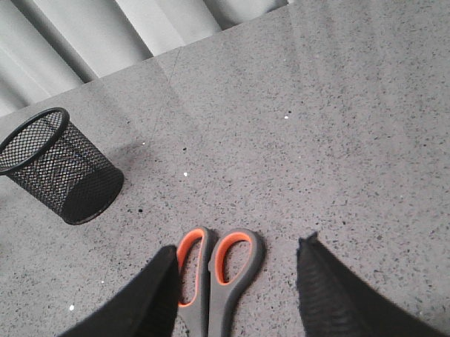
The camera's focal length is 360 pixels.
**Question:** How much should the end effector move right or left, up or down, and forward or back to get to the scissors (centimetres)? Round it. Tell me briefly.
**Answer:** The fingertips need to go 2cm to the left, 11cm down and 10cm forward.

